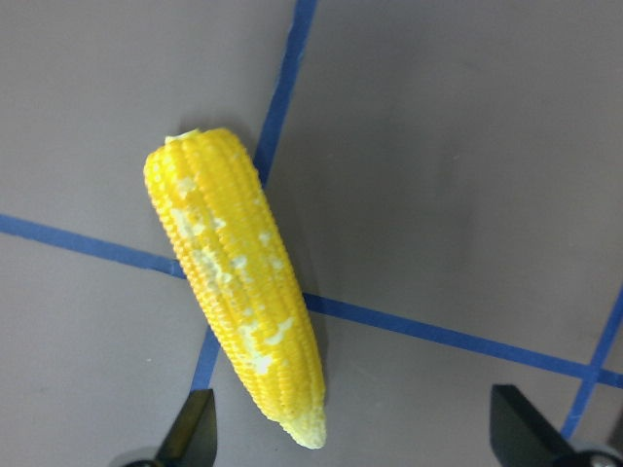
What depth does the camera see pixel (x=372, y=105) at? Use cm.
Somewhere near 24.6 cm.
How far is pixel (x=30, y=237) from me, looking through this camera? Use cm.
It's roughly 24.0 cm from the lens.
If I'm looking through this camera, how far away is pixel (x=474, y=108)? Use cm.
Maybe 25.2 cm.
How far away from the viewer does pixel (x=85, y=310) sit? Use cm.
25.2 cm, roughly.
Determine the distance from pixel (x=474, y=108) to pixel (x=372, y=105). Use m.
That's roughly 0.058 m.
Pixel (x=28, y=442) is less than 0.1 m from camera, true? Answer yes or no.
no
